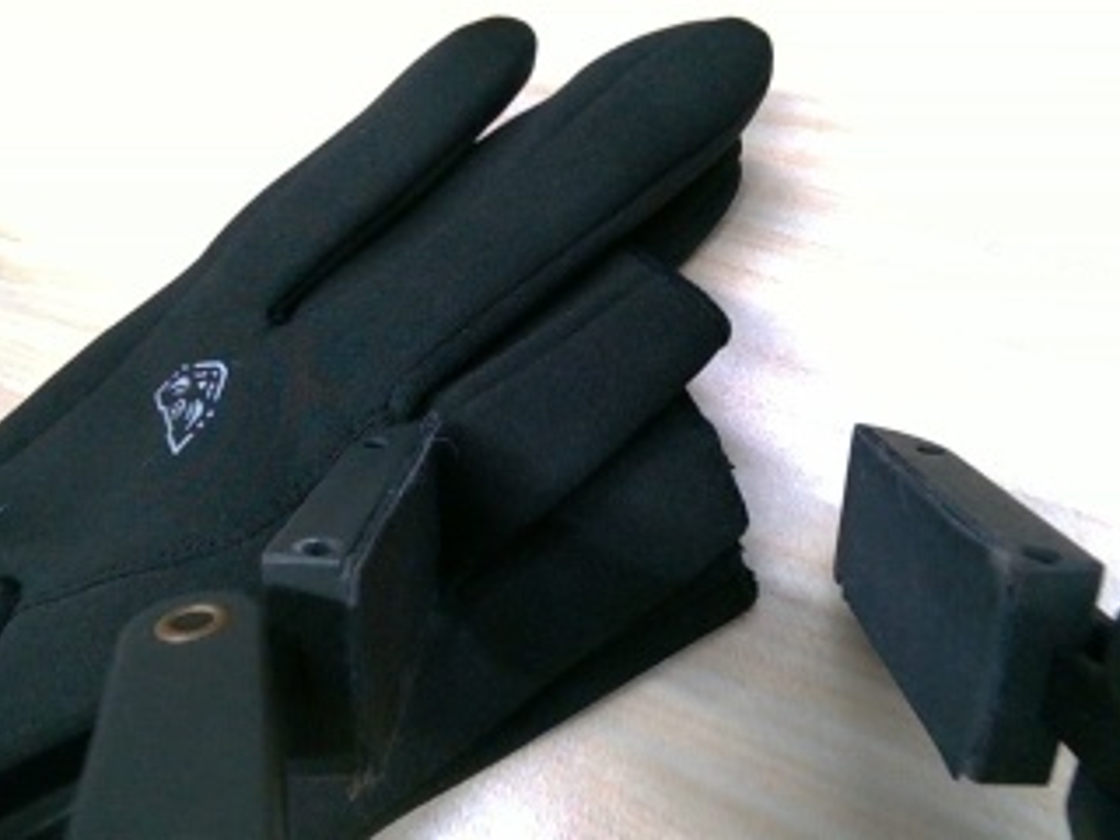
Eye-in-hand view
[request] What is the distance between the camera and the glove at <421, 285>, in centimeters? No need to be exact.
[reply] 11 cm
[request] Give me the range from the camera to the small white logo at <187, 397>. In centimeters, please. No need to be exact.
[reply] 12 cm
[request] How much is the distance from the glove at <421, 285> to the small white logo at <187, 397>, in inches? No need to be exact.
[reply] 2 in
